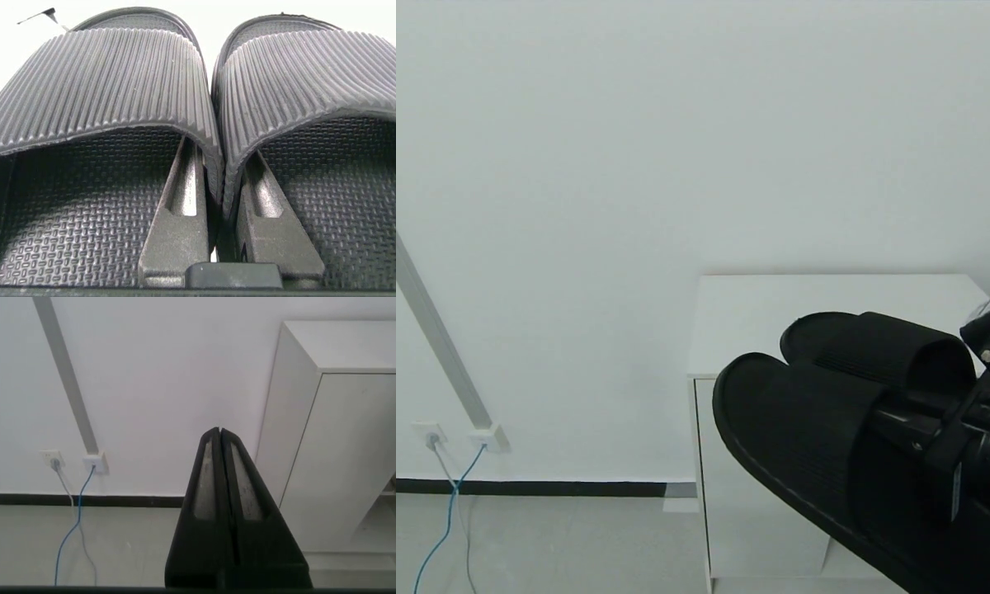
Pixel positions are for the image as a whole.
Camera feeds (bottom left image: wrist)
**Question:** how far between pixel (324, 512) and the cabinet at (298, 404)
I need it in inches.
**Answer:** 14.5 in

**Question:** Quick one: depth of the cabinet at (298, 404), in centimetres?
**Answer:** 59.1 cm

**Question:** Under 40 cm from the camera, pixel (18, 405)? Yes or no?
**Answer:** no

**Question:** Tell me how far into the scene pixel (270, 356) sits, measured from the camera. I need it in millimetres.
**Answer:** 766 mm

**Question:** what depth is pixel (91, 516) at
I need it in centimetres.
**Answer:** 117.6 cm

